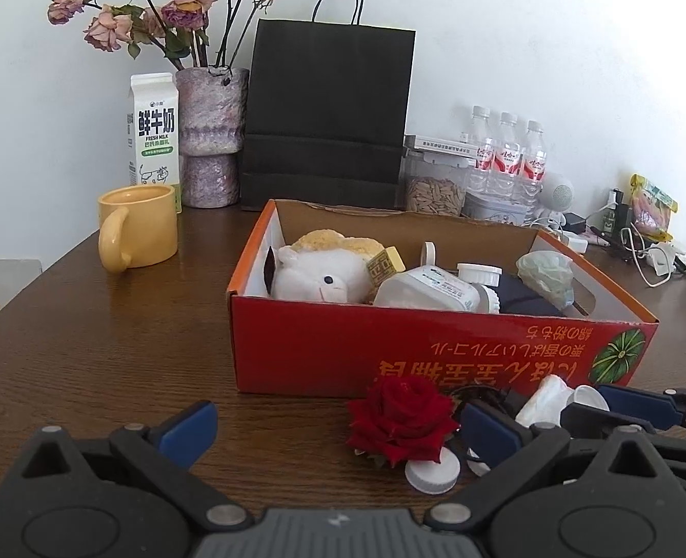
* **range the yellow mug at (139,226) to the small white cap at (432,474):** 36.5 cm
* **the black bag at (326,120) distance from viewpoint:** 57.2 cm
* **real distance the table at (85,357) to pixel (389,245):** 32.9 cm
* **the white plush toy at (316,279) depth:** 27.7 cm
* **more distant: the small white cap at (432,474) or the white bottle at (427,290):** the white bottle
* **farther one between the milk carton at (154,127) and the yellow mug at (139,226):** the milk carton
